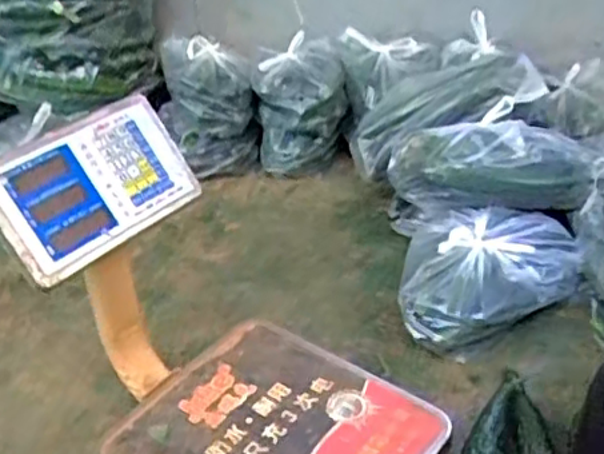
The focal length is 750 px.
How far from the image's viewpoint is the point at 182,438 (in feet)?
2.917

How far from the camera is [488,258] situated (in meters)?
1.071

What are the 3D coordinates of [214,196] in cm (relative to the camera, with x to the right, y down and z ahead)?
(-18.2, -6.2, 155.6)

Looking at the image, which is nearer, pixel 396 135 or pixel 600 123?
pixel 396 135

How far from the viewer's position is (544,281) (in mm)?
1077

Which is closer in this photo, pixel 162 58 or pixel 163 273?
pixel 163 273

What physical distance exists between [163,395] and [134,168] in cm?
28.8

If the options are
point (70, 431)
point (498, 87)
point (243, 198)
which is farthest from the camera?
point (243, 198)

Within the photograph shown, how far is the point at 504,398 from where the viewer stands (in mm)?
953

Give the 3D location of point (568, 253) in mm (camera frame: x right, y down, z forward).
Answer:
(421, 41, 1161)

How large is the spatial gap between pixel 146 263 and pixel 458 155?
0.562m

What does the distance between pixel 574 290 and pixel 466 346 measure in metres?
0.190

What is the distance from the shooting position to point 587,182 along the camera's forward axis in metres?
1.247

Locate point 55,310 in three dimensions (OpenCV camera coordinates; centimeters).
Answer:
(-39.0, 13.2, 119.8)

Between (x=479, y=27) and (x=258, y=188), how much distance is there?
552 millimetres

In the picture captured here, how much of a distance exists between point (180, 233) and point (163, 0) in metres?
0.666

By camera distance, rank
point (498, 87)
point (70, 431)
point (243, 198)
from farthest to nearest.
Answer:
point (243, 198) > point (498, 87) > point (70, 431)

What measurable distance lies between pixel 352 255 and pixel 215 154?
38.7 centimetres

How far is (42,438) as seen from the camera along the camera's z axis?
1.071 m

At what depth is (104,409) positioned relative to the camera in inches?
41.97

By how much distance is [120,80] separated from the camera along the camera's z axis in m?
1.467

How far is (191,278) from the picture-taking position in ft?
4.363

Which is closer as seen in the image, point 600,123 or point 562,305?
point 562,305
